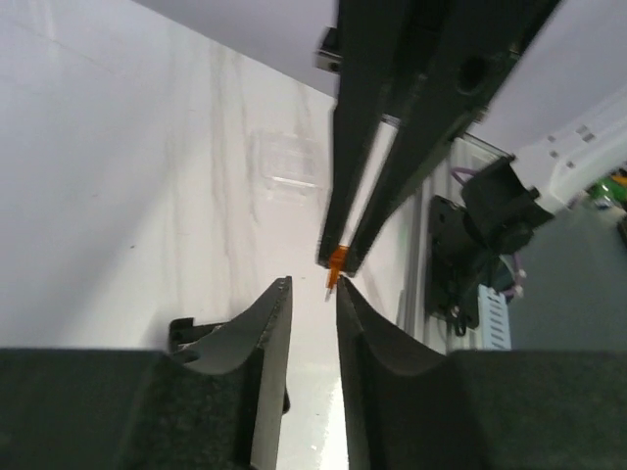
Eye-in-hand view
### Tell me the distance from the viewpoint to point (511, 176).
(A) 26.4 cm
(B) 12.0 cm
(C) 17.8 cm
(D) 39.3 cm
(D)

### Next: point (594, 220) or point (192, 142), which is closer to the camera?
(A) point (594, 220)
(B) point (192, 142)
(B)

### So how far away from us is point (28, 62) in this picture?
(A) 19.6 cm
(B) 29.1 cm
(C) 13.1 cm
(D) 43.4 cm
(D)

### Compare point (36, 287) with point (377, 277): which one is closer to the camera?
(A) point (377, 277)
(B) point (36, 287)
(B)

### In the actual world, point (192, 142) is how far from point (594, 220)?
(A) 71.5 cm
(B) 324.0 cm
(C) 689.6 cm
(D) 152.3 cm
(A)

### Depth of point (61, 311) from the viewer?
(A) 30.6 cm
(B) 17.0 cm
(A)

